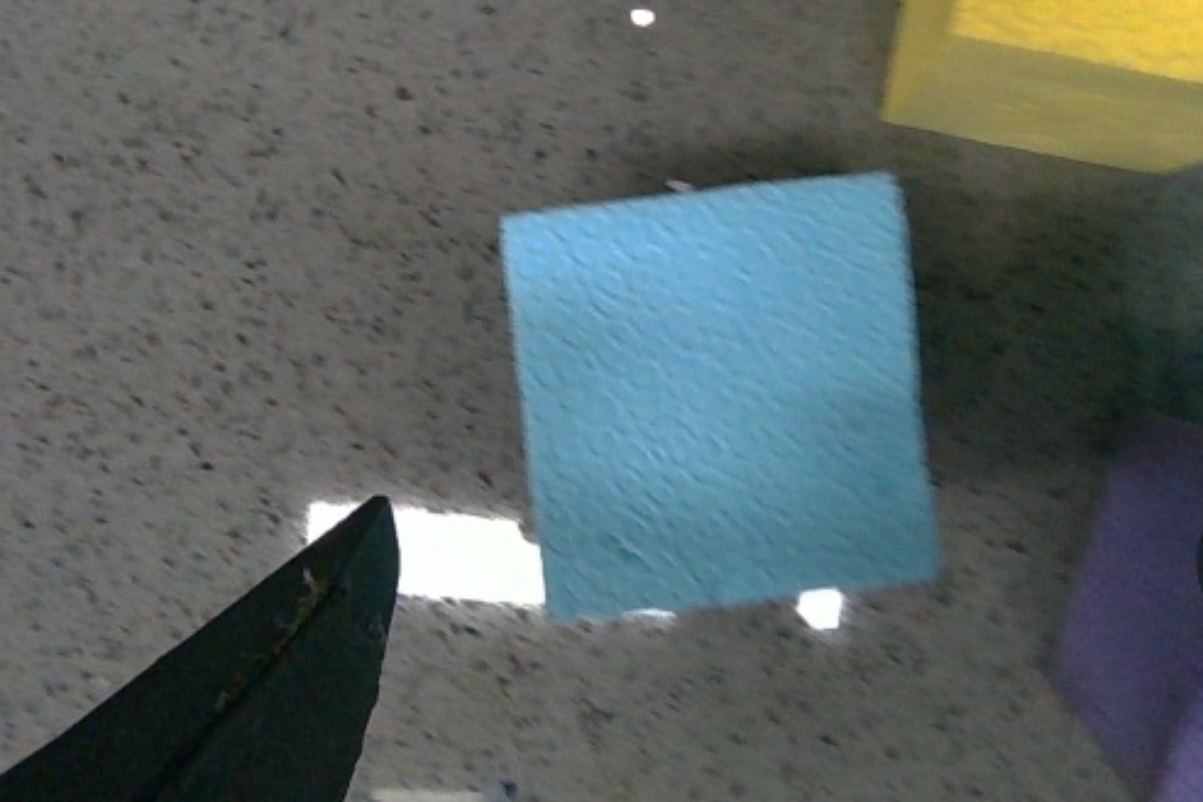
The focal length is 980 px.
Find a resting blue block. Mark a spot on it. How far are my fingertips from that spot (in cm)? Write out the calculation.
Where the fingertips would meet: pixel (776, 524), depth ≈ 10.0 cm
Resting blue block: pixel (717, 341), depth ≈ 12.9 cm
Forward = object depth − fingertip depth = 12.9 − 10.0 = 2.9 cm
Right of the fingertips ≈ -0.6 cm
Down from the fingertips ≈ -1.8 cm
Total distance = √(forward² + right² + down²) = √(2.9² + (-0.6)² + (-1.8)²) = 3.5 cm
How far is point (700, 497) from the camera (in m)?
0.130
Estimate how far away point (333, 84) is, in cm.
19.5
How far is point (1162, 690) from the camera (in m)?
0.138
